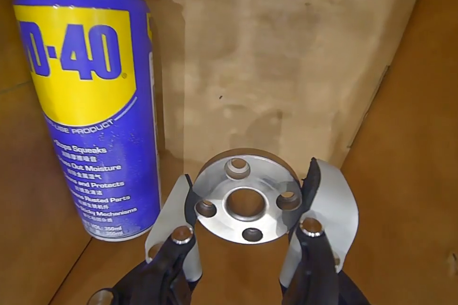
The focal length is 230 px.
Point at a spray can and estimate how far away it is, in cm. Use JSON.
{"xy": [83, 19], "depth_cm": 9.4}
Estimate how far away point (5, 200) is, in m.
0.116
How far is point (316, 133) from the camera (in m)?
0.181
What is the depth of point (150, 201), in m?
0.172
